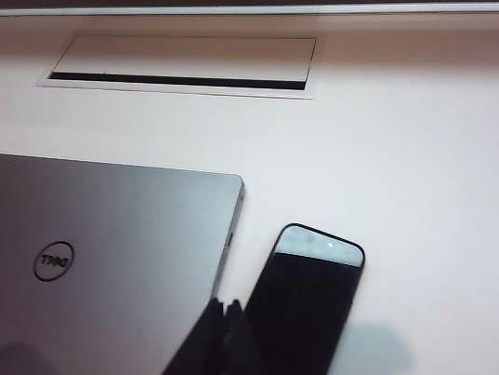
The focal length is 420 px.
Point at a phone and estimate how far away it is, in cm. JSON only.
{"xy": [303, 303], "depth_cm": 35.1}
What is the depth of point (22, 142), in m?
0.539
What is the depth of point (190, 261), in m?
0.381
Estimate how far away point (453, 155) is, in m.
0.422
